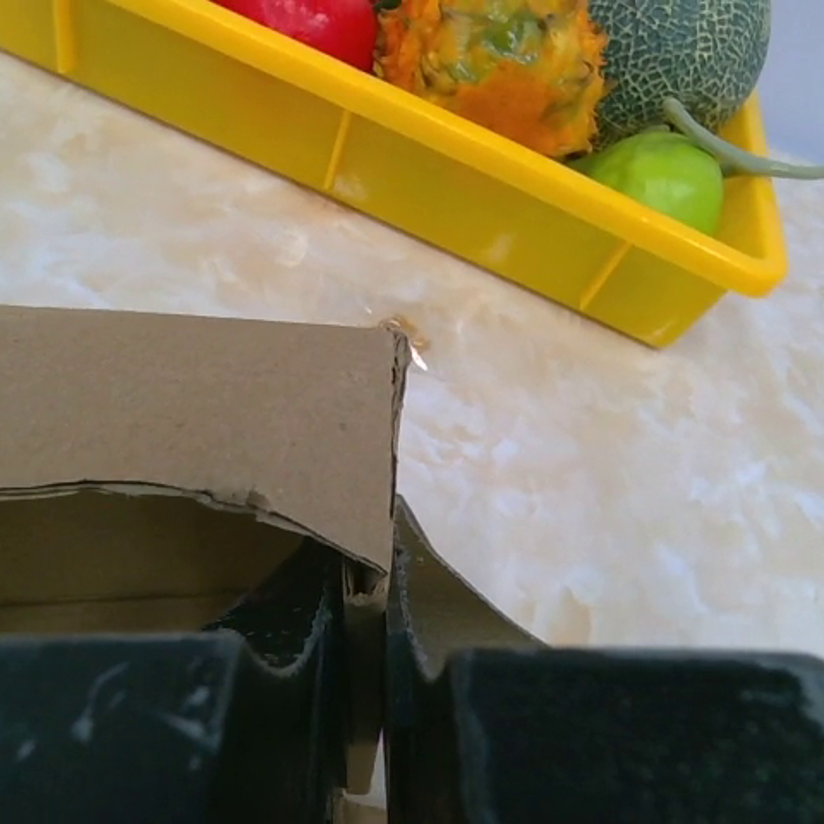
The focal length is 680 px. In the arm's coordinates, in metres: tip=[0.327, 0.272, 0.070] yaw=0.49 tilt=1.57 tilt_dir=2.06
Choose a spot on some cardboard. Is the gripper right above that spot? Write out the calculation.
Cardboard: pixel (47, 464)
Going straight down, the gripper lands at: (317, 613)
Gap right in the picture ≈ -0.057 m
Gap up in the picture ≈ -0.024 m, after correcting for the viewing angle (in raw pixels, the point is above the landing spot)
Picture right, in the arm's axes = (cos(yaw), sin(yaw)) = (cos(0.49), sin(0.49)) = (0.882, 0.471)
Picture up, in the arm's axes = (-sin(yaw), cos(yaw)) = (-0.471, 0.882)
Move = gap right × picture right + gap up × picture up = -0.057 × (0.882, 0.471) + (-0.024) × (-0.471, 0.882) = (-0.039, -0.048) m
Target = tip + move = (0.327, 0.272) + (-0.039, -0.048) = (0.288, 0.224) m
Distance to move = √((-0.039)² + (-0.048)²) = 0.062 m
Lined up (within 0.02 m)? 0.062 ≥ 0.02, so no
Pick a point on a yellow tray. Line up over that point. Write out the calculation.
Yellow tray: pixel (210, 72)
Going straight down, the gripper lands at: (317, 613)
Gap right in the picture ≈ -0.067 m
Gap up in the picture ≈ 0.200 m
Picture right, in the arm's axes = (cos(yaw), sin(yaw)) = (cos(0.49), sin(0.49)) = (0.882, 0.471)
Picture up, in the arm's axes = (-sin(yaw), cos(yaw)) = (-0.471, 0.882)
Move = gap right × picture right + gap up × picture up = -0.067 × (0.882, 0.471) + 0.200 × (-0.471, 0.882) = (-0.153, 0.145) m
Target = tip + move = (0.327, 0.272) + (-0.153, 0.145) = (0.174, 0.417) m
Distance to move = √((-0.153)² + 0.145²) = 0.211 m
Lined up already (within 0.02 m)? 0.211 ≥ 0.02, so no
